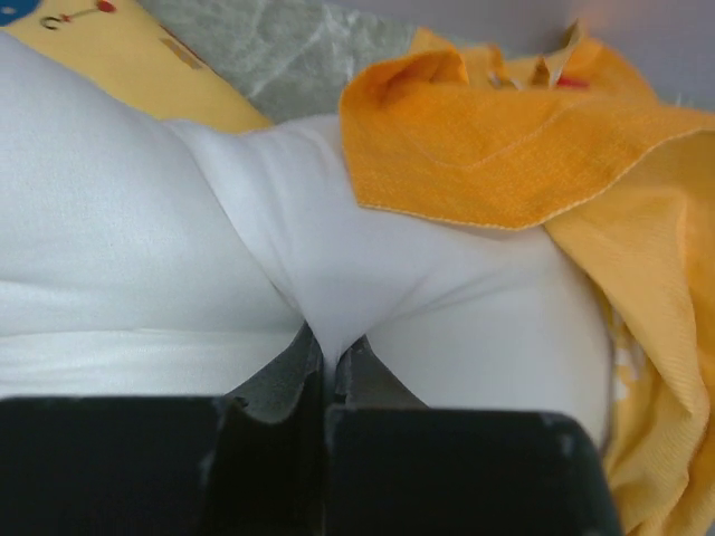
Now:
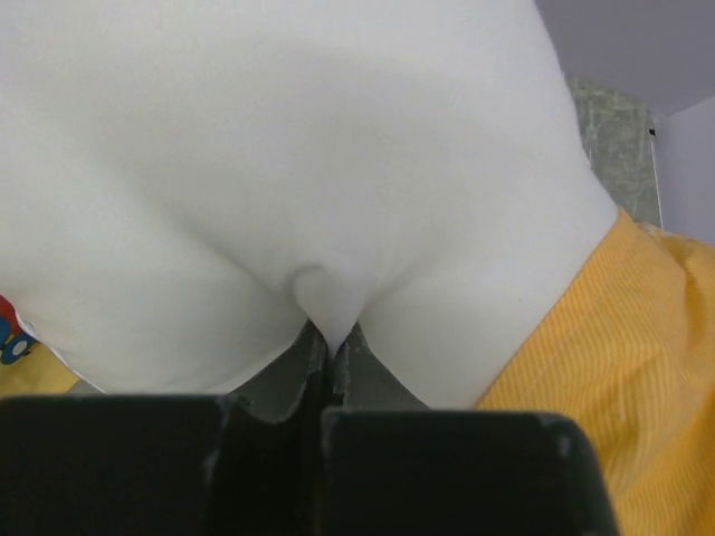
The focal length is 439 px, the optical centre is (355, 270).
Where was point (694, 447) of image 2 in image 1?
out of view
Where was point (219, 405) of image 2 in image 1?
on the gripper
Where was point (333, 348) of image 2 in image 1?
on the gripper
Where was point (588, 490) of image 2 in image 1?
on the gripper
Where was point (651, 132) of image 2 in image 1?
out of view
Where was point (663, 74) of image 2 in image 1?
out of view
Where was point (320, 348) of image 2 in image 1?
on the gripper
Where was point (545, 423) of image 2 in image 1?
on the gripper
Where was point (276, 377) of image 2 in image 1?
on the gripper
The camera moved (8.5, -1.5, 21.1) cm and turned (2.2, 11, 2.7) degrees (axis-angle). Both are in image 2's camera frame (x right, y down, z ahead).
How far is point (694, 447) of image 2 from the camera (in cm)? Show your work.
In image 1: out of view, so can't triangulate
Depth ≈ 16.9 cm
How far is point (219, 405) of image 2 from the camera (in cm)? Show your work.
In image 1: it moves with the camera, so can't triangulate
Depth ≈ 3.5 cm
